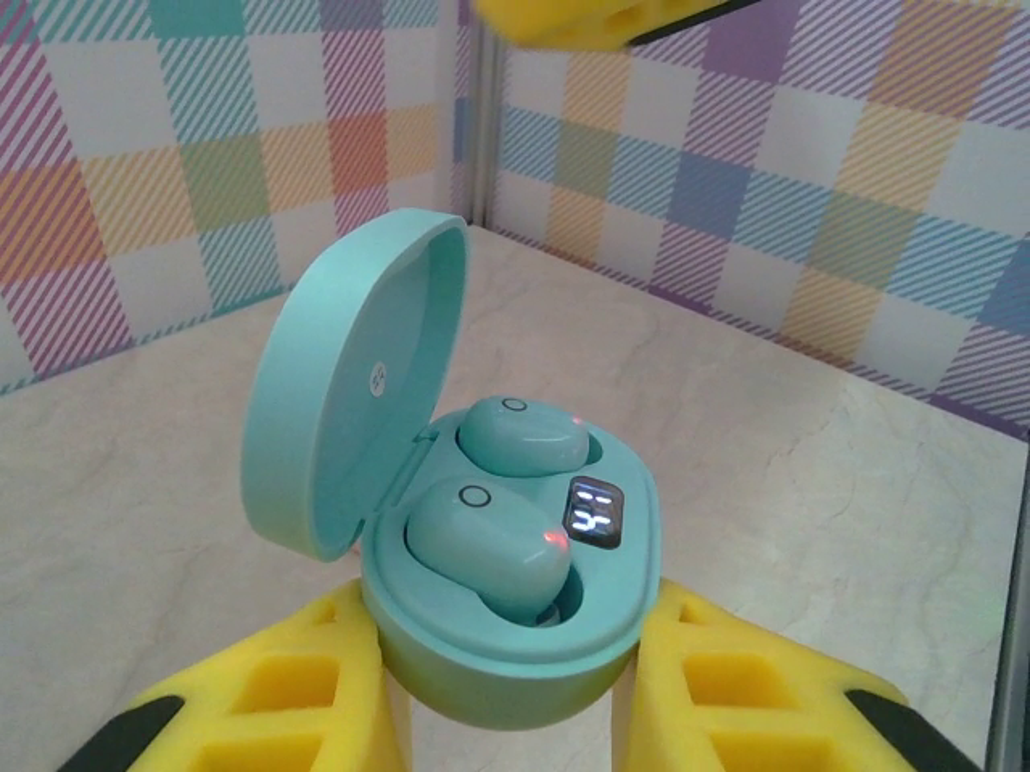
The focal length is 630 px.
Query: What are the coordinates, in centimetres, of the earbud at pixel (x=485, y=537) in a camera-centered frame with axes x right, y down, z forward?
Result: (-0.2, 1.7, 7.3)
